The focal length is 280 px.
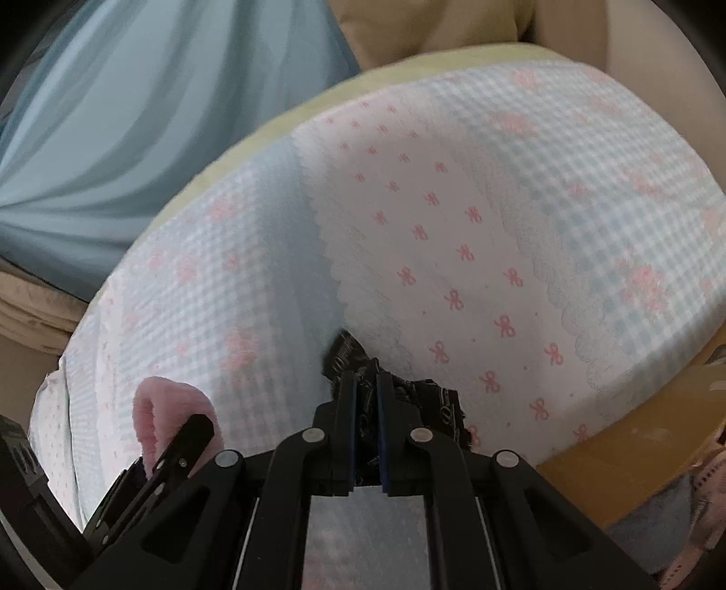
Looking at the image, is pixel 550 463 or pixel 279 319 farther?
pixel 279 319

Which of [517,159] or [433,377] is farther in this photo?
[517,159]

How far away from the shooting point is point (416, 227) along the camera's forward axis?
8.30 inches

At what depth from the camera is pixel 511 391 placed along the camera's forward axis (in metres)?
0.15

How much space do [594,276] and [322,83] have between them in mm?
648

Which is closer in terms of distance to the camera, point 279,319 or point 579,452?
point 579,452

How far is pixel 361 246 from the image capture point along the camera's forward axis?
8.75 inches

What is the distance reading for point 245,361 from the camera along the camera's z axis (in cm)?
22.8

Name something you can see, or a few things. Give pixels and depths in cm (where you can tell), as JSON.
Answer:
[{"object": "black scrunchie", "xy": [345, 356], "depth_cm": 17.0}, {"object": "brown cardboard box", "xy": [635, 449]}]

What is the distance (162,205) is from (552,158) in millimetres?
829

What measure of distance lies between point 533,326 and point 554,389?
44 mm

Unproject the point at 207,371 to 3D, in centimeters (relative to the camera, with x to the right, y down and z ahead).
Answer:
(-15.3, 6.5, 24.1)

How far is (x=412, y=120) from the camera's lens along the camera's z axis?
0.25 meters

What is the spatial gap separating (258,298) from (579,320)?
0.26 metres

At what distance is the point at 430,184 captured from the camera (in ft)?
0.72

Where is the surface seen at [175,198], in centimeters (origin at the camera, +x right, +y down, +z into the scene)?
(-34.5, -19.8, 40.8)

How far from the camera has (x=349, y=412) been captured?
8.6 cm

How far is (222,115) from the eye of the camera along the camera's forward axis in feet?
1.54
